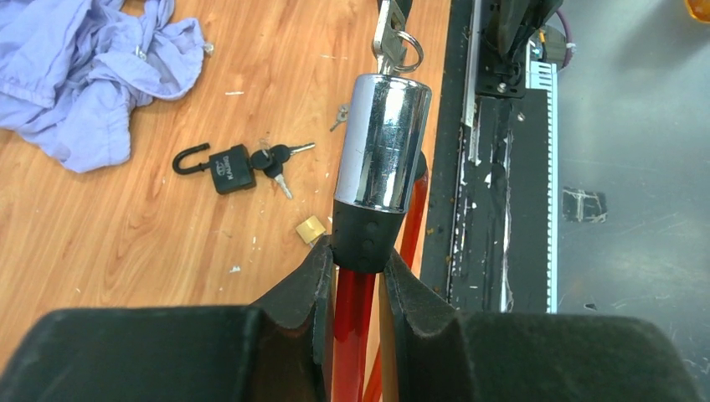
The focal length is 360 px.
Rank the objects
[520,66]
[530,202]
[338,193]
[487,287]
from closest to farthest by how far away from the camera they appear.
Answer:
[338,193], [487,287], [530,202], [520,66]

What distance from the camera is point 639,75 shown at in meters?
0.533

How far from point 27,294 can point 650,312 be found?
2.474ft

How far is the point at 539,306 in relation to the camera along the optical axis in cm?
43.1

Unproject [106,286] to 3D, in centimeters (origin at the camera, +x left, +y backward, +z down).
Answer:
(31.2, -43.8, 10.0)

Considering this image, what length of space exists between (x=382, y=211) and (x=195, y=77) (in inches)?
19.56

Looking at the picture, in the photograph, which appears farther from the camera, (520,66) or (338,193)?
(520,66)

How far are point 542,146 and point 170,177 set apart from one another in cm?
50.7

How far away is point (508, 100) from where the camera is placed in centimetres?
51.5

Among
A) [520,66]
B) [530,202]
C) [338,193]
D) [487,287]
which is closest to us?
[338,193]

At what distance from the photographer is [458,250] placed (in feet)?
1.493

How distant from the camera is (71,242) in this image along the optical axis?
0.453 m

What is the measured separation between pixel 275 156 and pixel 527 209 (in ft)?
1.112

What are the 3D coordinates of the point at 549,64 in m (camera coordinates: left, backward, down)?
(-0.282, -0.538, -0.211)

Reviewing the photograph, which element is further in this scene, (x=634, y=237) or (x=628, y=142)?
(x=628, y=142)

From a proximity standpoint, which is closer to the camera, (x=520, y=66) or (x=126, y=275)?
(x=126, y=275)

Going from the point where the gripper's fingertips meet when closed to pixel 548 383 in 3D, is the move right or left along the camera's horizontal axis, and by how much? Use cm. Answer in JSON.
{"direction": "right", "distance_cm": 1.7}

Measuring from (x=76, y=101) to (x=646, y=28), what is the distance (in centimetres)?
83.5

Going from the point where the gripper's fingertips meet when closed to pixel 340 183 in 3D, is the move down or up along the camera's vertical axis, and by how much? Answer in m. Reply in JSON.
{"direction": "up", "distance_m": 0.025}

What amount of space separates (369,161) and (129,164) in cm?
49.7

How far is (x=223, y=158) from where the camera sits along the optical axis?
0.461 meters

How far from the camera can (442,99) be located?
0.525 m

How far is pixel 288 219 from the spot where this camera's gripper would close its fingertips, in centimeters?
32.9

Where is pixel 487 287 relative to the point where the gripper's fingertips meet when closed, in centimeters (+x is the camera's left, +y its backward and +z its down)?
(-15.5, -29.1, 8.3)

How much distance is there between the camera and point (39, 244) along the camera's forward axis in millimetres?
452

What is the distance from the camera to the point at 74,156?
44.9 cm

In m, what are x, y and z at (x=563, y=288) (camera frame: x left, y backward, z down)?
(-0.246, -0.438, 0.102)
